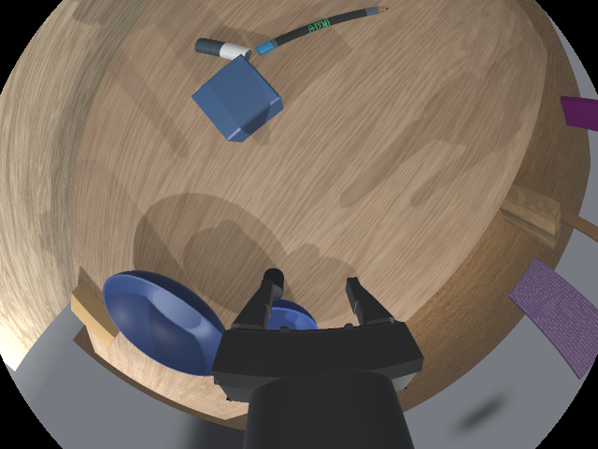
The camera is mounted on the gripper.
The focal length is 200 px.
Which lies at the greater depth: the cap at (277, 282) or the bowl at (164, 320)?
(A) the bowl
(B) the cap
A
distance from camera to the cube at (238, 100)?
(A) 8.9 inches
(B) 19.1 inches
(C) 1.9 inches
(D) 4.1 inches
D
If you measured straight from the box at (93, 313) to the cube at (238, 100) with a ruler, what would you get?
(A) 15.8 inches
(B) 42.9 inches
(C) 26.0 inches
A
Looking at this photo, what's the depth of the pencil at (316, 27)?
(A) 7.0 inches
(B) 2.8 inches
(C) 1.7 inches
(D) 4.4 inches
D
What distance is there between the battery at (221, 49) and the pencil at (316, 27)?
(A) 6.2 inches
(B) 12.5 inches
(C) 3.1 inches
C
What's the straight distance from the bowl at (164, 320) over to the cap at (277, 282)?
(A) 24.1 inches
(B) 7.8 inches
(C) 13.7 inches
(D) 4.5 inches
B
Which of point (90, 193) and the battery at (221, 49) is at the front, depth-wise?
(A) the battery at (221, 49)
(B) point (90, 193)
A
